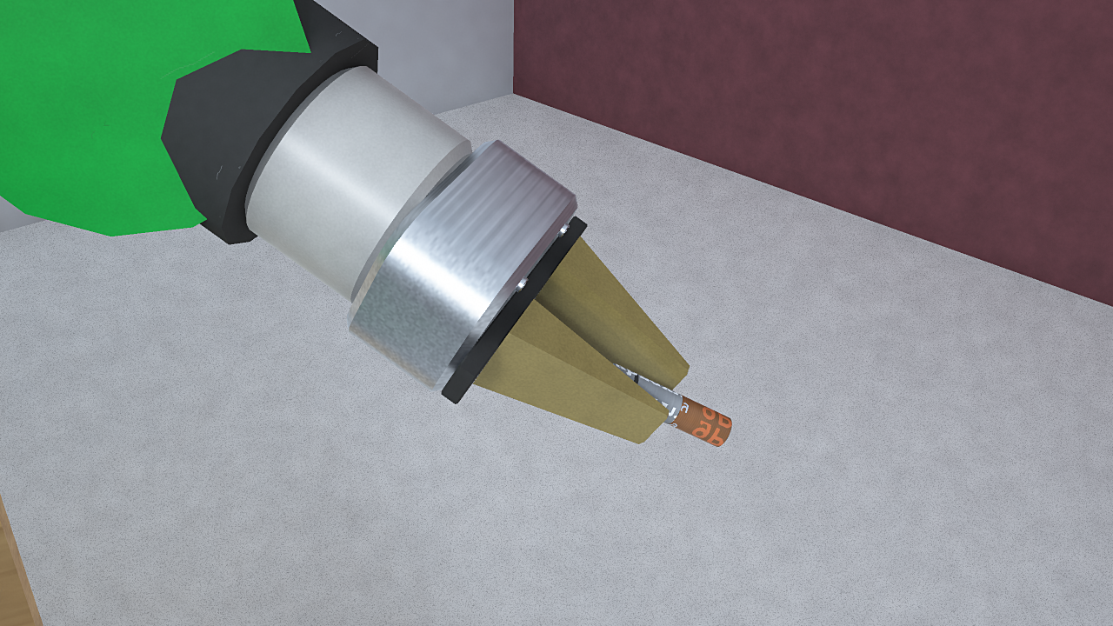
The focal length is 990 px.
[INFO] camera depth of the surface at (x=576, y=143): 2.86 m
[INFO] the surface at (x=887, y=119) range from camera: 2.33 m
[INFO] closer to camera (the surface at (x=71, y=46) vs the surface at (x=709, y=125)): the surface at (x=71, y=46)
